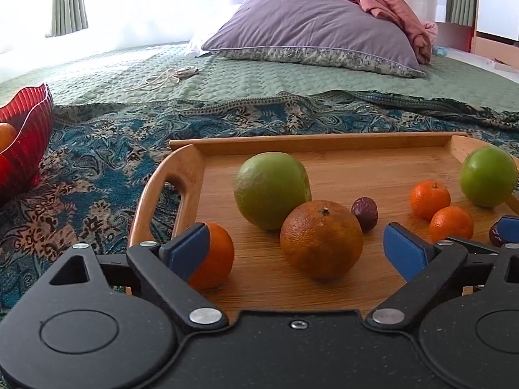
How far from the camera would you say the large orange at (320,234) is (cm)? That's 18 centimetres.
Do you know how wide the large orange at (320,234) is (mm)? Roughly 52 millimetres.
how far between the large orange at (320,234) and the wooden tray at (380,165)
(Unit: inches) About 7 inches, straight-line.
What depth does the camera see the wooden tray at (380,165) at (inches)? I'd estimate 13 inches.
